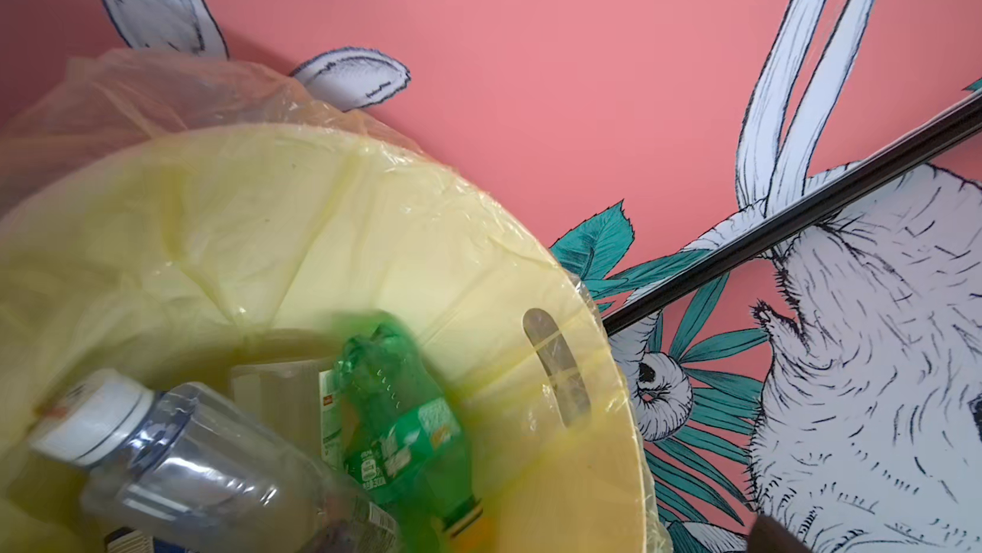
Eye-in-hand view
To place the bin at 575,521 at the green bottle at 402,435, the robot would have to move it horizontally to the left in the image.
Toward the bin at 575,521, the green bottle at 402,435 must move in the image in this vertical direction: down.
